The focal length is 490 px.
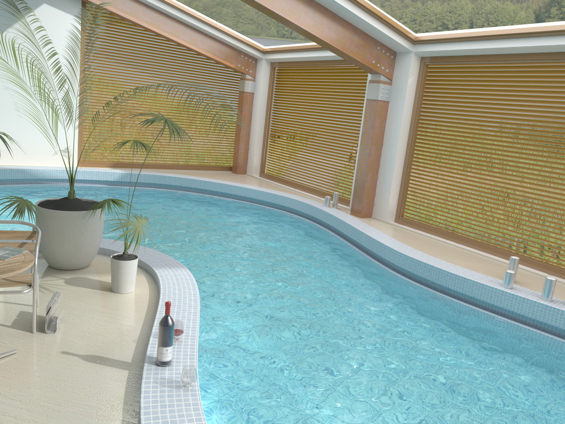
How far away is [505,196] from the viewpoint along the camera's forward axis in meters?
7.60

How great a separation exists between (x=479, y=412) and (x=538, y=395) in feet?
2.36

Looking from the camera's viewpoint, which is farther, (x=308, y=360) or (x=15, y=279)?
(x=308, y=360)

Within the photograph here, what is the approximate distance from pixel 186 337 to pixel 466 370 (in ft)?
8.20

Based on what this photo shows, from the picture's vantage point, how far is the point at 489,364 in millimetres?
4530

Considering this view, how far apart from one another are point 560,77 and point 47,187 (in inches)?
371

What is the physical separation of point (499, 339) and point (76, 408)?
13.5 feet

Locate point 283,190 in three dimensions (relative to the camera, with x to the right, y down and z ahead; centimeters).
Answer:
(2, -50, 1142)

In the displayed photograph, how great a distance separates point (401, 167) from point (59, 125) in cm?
748

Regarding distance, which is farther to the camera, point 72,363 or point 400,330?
point 400,330

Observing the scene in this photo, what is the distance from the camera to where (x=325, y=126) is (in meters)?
11.3

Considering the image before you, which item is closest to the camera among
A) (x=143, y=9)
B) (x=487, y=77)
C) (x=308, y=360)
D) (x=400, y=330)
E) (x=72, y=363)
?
(x=72, y=363)

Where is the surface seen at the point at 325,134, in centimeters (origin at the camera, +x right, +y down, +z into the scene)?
(99, -177, 1128)

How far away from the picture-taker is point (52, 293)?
4.37 m

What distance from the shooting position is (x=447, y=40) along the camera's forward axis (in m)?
7.82

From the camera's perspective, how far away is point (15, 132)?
34.4ft

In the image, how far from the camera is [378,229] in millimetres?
8459

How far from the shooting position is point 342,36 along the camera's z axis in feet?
26.5

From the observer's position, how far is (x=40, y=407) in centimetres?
281

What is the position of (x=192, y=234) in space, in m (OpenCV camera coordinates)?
(-1.43, 0.36, 7.79)

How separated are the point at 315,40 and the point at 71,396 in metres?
6.65

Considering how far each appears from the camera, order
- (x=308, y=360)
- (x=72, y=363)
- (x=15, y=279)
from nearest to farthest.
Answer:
(x=72, y=363)
(x=15, y=279)
(x=308, y=360)

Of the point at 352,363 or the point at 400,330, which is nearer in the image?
the point at 352,363
